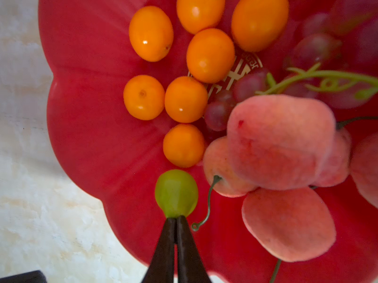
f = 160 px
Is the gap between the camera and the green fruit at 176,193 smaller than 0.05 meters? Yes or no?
no
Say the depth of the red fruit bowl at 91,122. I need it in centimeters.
11.8 centimeters
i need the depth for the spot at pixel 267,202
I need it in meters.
0.094 meters
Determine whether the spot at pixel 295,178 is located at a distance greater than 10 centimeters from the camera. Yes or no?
no
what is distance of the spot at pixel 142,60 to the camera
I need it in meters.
0.131 meters
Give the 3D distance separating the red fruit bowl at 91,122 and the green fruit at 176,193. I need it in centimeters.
8.3 centimeters
